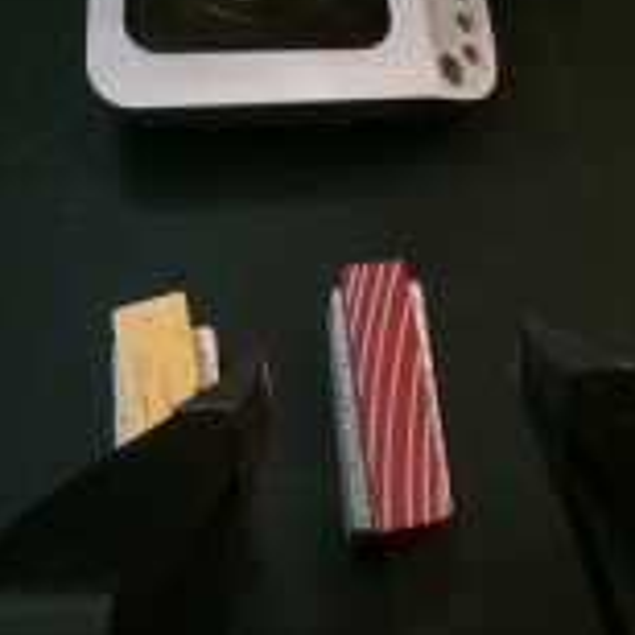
**Is the distance from the camera to the surface at (x=422, y=237) greater than the distance to the red block at (x=393, y=397)?
1. No 2. Yes**
2

**Please tell me the depth of the surface at (x=195, y=327) as seen from the camera.
1. 106 mm 2. 256 mm 3. 165 mm 4. 399 mm**
2

**Along the camera's optical axis, how much farther is the surface at (x=426, y=237) than the surface at (x=331, y=583)?
1. 23 mm 2. 78 mm 3. 43 mm**
3

**What's the distance to the surface at (x=216, y=18) from the camera position?
1. 125 mm 2. 27 mm 3. 58 mm 4. 272 mm**
4

**Please report the distance between the lens and the surface at (x=18, y=204).
1. 181 mm 2. 123 mm 3. 84 mm 4. 264 mm**
4

**i need the depth for the surface at (x=550, y=105)
1. 305 mm 2. 488 mm**
1

**Can you measure the surface at (x=331, y=583) to the red block at (x=393, y=397)?
1. 36 mm 2. 55 mm**
2

